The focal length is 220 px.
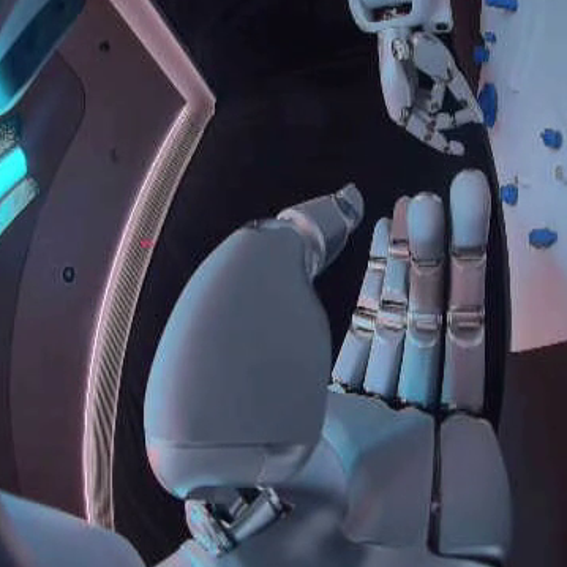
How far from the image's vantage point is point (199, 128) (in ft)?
4.027

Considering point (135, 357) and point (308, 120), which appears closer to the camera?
point (308, 120)

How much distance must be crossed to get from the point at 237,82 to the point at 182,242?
85.9cm

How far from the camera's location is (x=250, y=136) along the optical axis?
97.5 centimetres

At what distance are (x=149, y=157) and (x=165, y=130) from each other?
163 millimetres

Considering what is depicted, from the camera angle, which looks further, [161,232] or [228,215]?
[161,232]

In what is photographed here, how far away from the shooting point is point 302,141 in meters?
0.804

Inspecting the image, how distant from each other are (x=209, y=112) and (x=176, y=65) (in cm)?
34.2

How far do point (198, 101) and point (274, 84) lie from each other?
0.526 meters

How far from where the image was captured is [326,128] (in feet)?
2.538

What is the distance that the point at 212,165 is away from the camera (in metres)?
1.081

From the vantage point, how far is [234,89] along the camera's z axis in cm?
116.7

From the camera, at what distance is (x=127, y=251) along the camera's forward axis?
1078 mm

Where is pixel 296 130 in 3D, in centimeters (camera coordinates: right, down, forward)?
(3.9, -52.8, 83.5)

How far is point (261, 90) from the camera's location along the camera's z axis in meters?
1.037

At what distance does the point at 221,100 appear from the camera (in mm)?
1235

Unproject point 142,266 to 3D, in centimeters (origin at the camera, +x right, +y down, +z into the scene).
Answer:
(-85.1, -7.1, 116.7)

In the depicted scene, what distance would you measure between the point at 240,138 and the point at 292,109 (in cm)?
30.1

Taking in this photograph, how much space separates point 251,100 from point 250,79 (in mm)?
159

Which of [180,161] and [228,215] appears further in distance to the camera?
[180,161]

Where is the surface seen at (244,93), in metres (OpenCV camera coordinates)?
(-0.276, -0.915, 1.115)
